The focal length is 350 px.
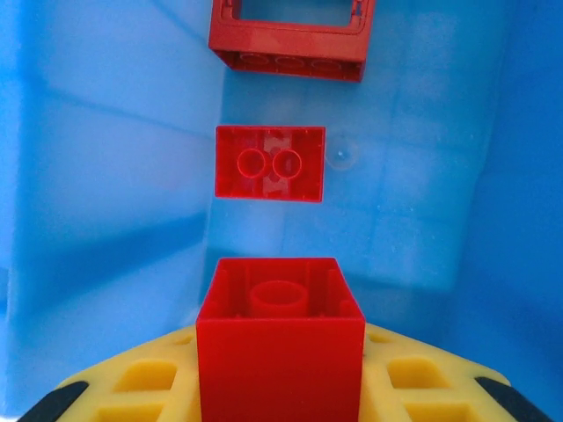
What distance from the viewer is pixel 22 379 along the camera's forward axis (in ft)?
0.276

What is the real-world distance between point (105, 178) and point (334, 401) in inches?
3.29

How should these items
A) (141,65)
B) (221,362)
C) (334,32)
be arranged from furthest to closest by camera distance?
(334,32), (141,65), (221,362)

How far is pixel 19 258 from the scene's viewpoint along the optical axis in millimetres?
78

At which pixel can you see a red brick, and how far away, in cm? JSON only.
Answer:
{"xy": [280, 352], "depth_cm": 6.0}

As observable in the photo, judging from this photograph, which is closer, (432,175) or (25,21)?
(25,21)

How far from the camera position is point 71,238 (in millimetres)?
91

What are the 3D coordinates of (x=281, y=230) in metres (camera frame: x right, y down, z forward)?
(0.002, 0.009, 0.177)

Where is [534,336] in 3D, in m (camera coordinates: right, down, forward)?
(0.077, 0.037, 0.102)

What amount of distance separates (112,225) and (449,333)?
5.98 inches

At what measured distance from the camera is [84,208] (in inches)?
3.67

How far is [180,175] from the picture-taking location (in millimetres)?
142

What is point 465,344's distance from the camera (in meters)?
0.143

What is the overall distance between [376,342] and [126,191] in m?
0.086

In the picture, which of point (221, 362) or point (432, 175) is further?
point (432, 175)

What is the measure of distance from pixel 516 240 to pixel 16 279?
15.0 centimetres

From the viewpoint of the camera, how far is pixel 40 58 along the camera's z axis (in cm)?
7.5

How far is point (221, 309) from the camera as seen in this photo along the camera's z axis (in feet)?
0.241
